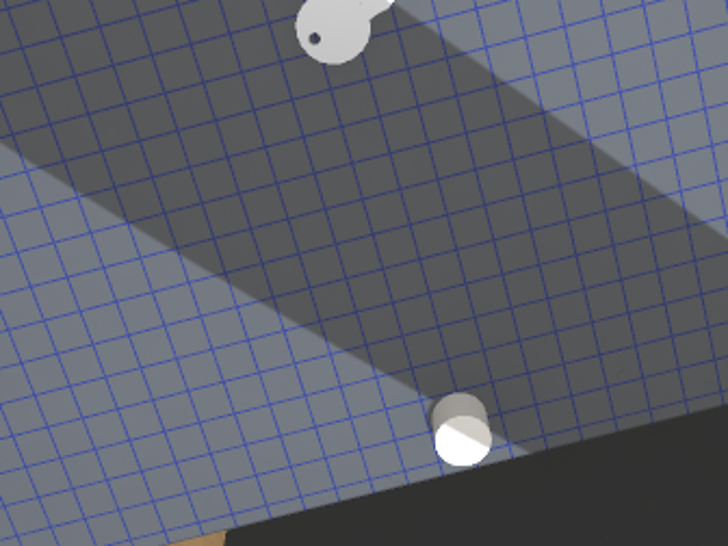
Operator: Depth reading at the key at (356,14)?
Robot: Approximately 0.360 m
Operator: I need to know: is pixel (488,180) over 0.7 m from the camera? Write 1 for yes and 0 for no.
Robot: 0
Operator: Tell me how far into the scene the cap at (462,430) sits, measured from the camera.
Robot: Approximately 0.401 m
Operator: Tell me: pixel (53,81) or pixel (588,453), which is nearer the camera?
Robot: Pixel (53,81)
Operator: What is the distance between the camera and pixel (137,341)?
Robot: Approximately 0.406 m
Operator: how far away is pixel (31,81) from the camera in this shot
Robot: Approximately 0.371 m
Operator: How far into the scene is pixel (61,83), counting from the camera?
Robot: Approximately 0.371 m
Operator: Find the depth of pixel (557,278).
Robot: Approximately 0.398 m
